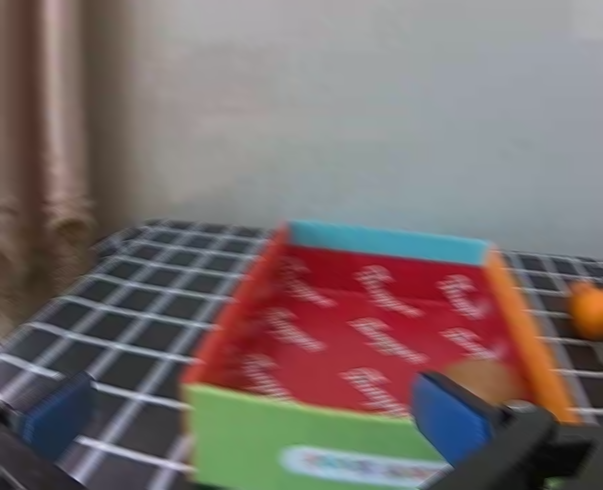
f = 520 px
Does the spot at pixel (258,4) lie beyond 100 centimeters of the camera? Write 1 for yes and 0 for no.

0

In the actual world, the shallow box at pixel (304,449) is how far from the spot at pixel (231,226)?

approx. 46.0 centimeters

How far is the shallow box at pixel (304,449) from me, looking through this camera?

approx. 19.9 centimeters

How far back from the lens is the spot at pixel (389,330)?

approx. 37.2 centimeters

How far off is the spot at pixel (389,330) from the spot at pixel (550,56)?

approx. 38.3 centimeters

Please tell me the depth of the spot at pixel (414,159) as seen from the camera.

approx. 57.8 centimeters

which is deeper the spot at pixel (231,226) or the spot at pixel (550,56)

the spot at pixel (231,226)

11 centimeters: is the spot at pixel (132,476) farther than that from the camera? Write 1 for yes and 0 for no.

1

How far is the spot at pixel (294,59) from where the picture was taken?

approx. 56.4 centimeters

